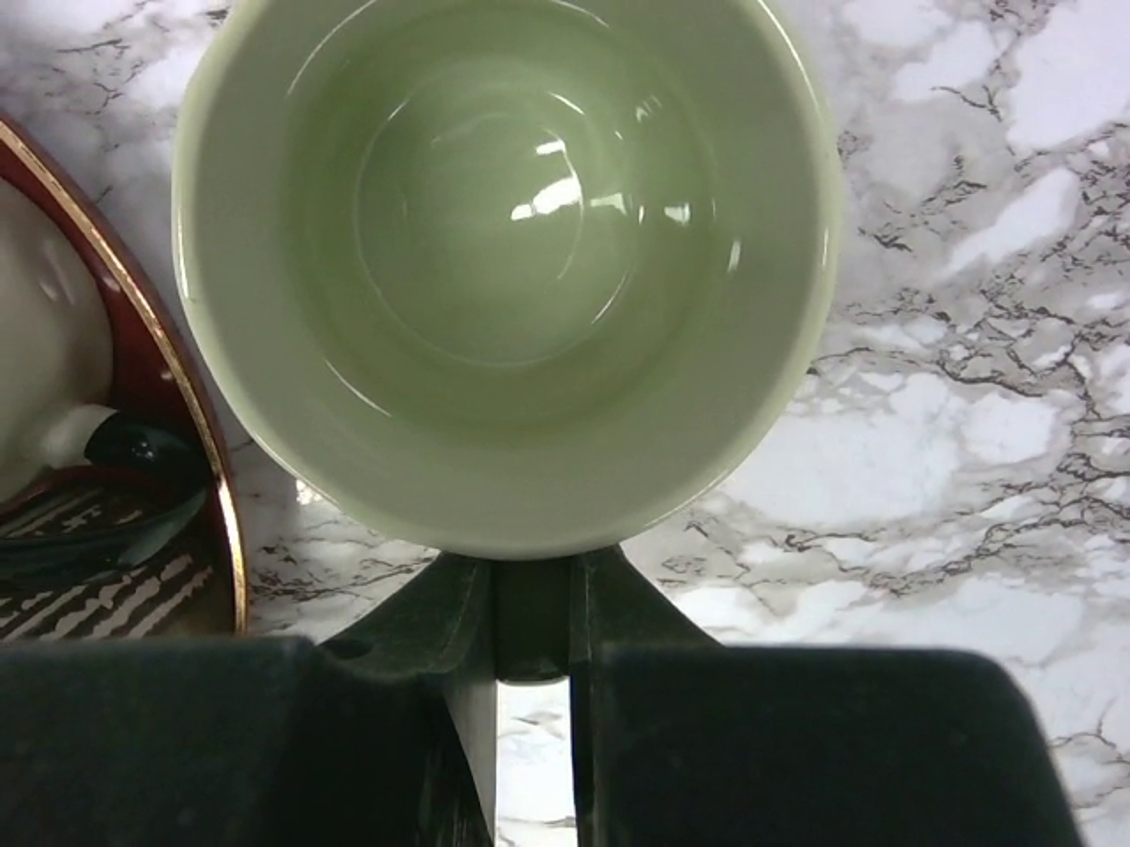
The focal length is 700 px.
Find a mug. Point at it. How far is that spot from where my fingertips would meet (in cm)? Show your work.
Where the fingertips would meet: at (541, 519), depth ≈ 14.9 cm
Mug: at (504, 247), depth ≈ 16.4 cm
Ahead = object depth - fingertip depth = 16.4 - 14.9 = 1.5 cm
Right of the fingertips ≈ -0.9 cm
Down from the fingertips ≈ -6.2 cm
Distance = sqrt(ahead^2 + right^2 + down^2) = sqrt(1.5^2 + (-0.9)^2 + (-6.2)^2) = 6.4 cm
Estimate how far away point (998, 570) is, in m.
0.234
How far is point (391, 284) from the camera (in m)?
0.163
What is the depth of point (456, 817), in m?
0.072
